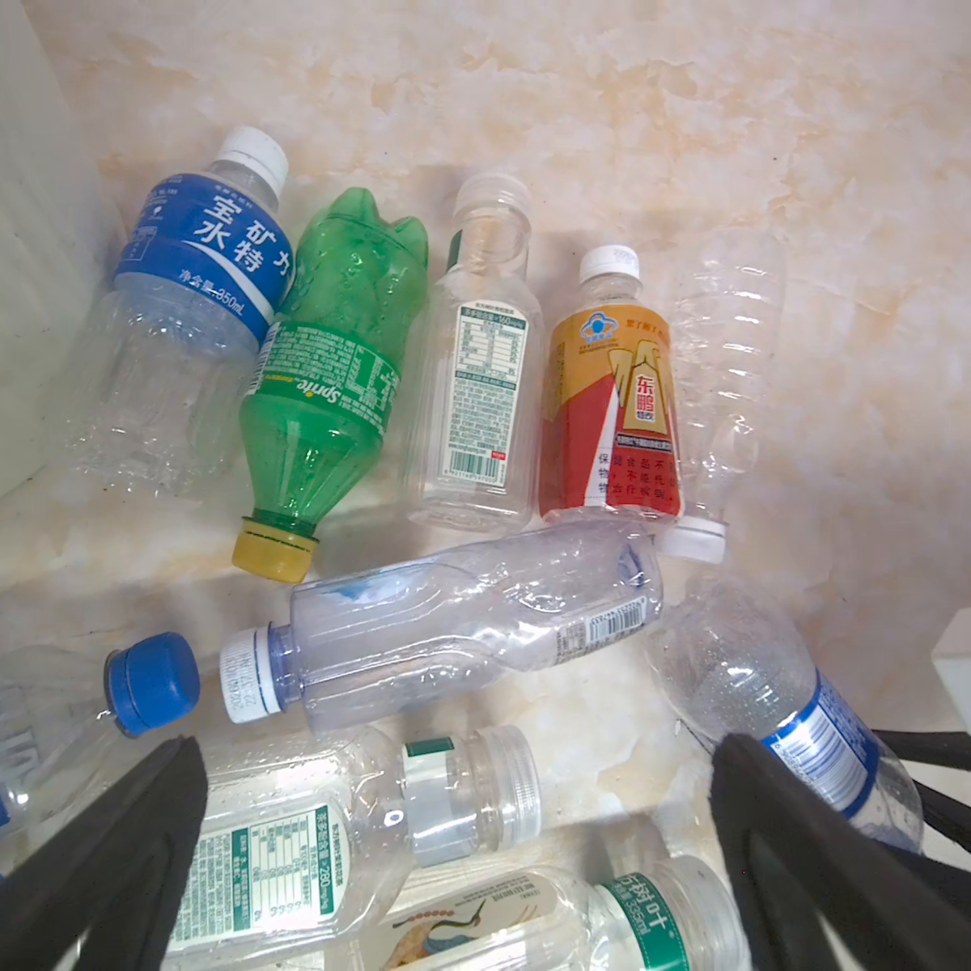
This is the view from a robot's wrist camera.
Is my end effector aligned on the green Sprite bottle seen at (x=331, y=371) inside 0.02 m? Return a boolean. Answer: false
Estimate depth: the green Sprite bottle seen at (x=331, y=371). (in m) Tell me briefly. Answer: Roughly 0.213 m from the viewpoint.
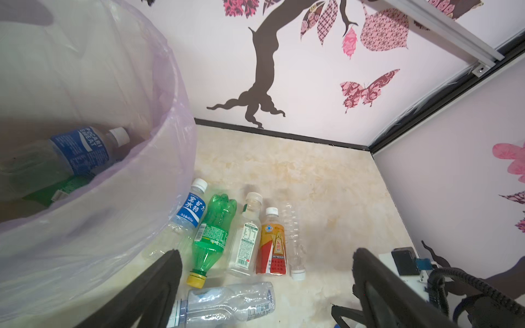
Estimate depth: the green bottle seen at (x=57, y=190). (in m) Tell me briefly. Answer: Roughly 0.280 m from the viewpoint.
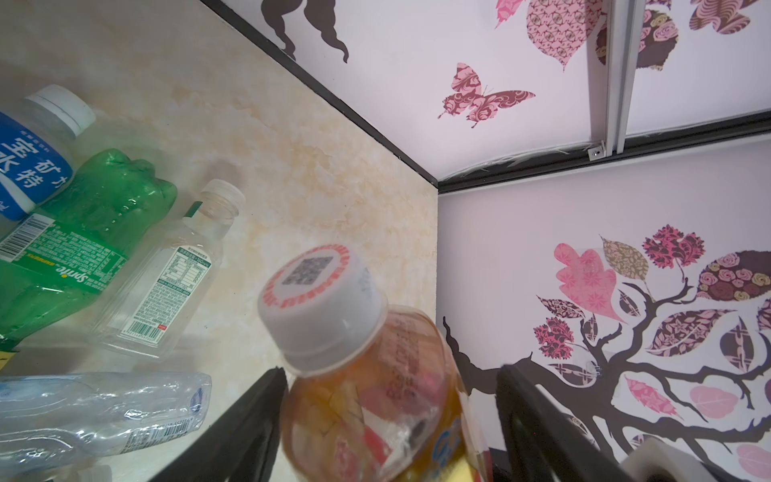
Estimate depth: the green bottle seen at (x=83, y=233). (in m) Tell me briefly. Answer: Roughly 0.191 m from the viewpoint.
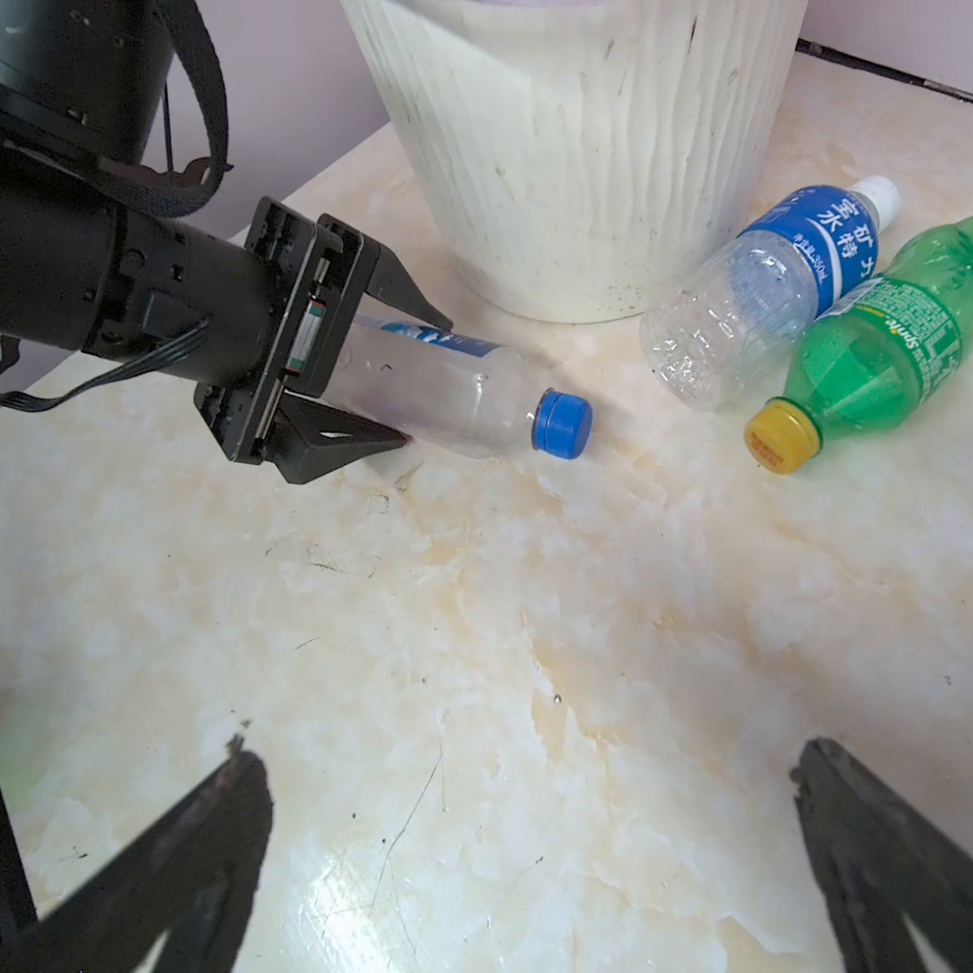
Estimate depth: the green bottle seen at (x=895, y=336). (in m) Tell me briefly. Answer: Roughly 0.243 m from the viewpoint.
